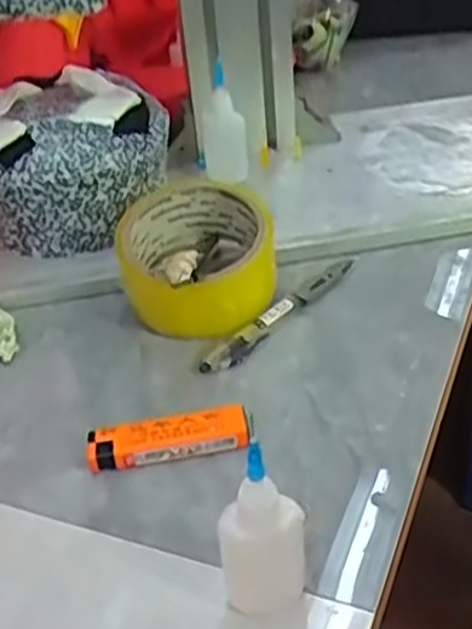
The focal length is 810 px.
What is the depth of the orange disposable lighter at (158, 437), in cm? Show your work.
Edge pixels: (86, 453), (252, 424)
Actual size parallel to the image plane ≈ 8.4 cm
Size in the image = √((252 - 86)² + (453 - 424)²) = 169 px
Depth = focal length × actual size / size in the image = 810 × 8.4 / 169 = 40.3 cm
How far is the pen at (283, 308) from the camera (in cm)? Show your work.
Edge pixels: (202, 373), (354, 261)
Actual size parallel to the image plane ≈ 11.3 cm
Size in the image = √((354 - 202)² + (373 - 261)²) = 189 px
Depth = focal length × actual size / size in the image = 810 × 11.3 / 189 = 48.4 cm
